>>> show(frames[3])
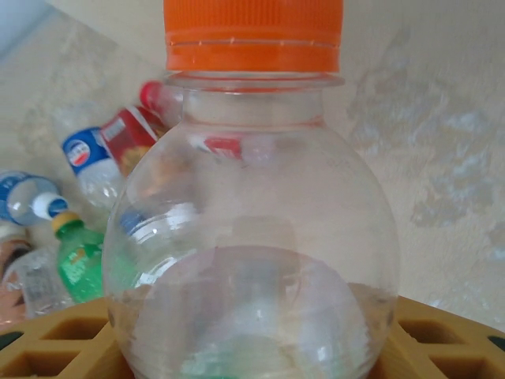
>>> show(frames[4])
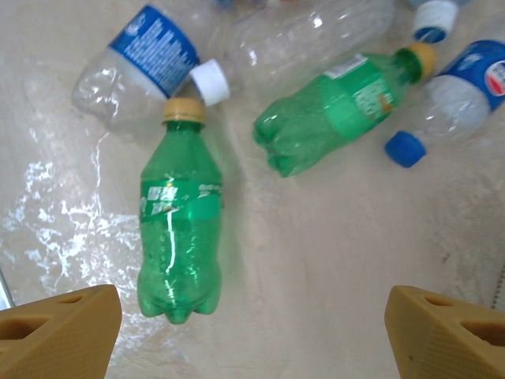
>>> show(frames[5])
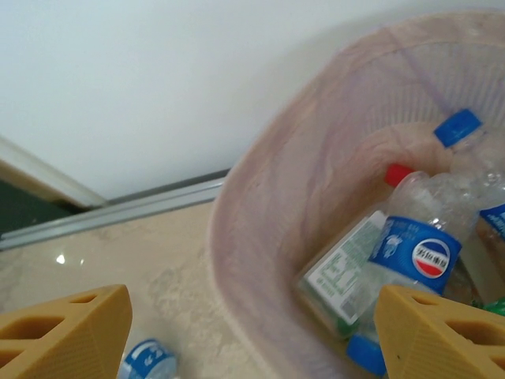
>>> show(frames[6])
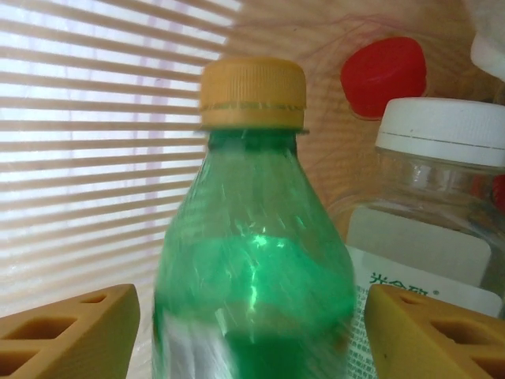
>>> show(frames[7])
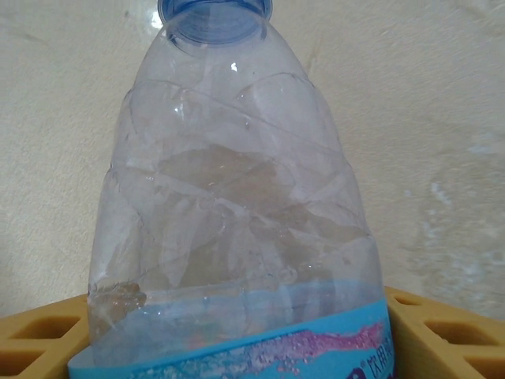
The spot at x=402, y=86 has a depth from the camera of 5 inches.
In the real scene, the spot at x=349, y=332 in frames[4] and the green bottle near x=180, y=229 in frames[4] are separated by 8 inches, point to point.
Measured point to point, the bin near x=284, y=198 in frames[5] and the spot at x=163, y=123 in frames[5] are 14 inches apart.
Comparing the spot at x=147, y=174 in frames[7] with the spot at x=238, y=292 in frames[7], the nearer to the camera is the spot at x=238, y=292 in frames[7].
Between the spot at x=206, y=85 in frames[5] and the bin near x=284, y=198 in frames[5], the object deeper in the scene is the spot at x=206, y=85 in frames[5].
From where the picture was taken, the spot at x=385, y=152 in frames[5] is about 13 inches away.
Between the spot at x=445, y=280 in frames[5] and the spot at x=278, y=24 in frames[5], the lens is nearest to the spot at x=445, y=280 in frames[5].
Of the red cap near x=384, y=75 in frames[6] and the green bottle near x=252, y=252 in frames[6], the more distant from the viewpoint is the red cap.
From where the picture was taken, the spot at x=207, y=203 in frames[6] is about 3 inches away.
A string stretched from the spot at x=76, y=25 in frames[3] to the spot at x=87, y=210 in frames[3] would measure 11 inches.
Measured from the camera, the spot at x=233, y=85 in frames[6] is 3 inches away.
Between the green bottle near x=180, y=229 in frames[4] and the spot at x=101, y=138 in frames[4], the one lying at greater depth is the spot at x=101, y=138 in frames[4].
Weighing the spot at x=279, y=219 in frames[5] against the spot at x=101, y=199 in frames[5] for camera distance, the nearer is the spot at x=279, y=219 in frames[5].
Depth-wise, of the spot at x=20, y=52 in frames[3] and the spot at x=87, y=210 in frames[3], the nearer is the spot at x=87, y=210 in frames[3].
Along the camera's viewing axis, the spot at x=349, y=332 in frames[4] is 11 inches out.
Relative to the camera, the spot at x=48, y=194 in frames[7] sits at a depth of 5 inches.
